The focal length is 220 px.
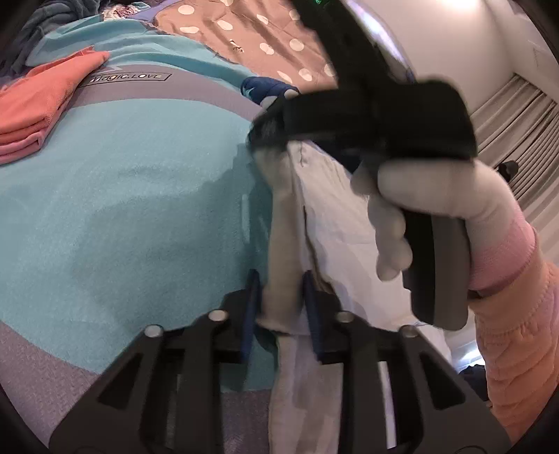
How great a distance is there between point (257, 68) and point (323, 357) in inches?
27.65

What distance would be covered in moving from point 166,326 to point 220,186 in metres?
0.098

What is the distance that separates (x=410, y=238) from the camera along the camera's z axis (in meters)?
0.096

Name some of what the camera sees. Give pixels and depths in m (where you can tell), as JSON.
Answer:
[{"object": "curtains", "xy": [516, 132]}, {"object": "pale garment", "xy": [335, 209], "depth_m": 0.228}, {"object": "blanket", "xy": [132, 196], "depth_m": 0.103}, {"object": "bed", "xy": [122, 209], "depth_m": 0.095}]

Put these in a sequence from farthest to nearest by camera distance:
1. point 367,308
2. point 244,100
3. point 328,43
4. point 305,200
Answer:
point 244,100 → point 305,200 → point 367,308 → point 328,43

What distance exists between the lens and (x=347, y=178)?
1.049ft

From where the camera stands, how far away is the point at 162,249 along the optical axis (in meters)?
0.097

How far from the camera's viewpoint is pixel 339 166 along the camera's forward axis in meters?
0.321

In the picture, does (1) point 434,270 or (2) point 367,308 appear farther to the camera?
(2) point 367,308

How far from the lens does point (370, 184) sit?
105mm

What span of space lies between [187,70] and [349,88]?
44.7 cm

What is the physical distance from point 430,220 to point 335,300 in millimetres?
60

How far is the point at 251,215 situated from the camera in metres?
0.147

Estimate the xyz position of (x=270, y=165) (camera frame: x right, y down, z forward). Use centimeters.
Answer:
(-0.6, -4.0, 14.8)

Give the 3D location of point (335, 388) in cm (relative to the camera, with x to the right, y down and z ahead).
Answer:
(3.4, 10.1, 9.9)

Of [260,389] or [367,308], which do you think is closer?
[260,389]

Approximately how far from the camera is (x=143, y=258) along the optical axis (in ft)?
0.287

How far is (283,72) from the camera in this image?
0.637 m
